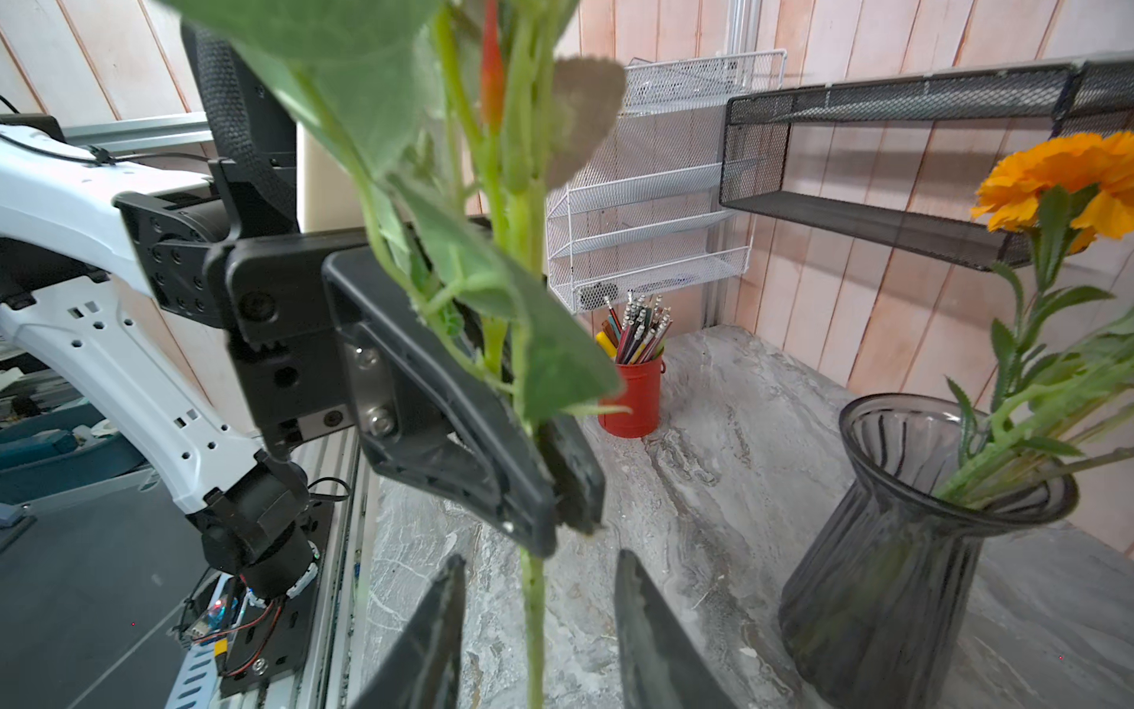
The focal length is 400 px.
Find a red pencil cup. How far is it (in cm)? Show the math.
Pixel: (635, 424)
Opposite edges: (626, 438), (635, 364)
Size in the image = sqrt((635 - 626)**2 + (438 - 364)**2) = 75 px
Real size ~ 11.0 cm
Depth = focal length * real size / size in the image = 400 * 11.0 / 75 = 58.7 cm
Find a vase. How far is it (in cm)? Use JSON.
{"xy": [876, 592], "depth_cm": 24.6}
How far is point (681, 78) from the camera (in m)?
0.548
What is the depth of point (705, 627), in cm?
36.0
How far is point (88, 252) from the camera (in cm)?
26.5
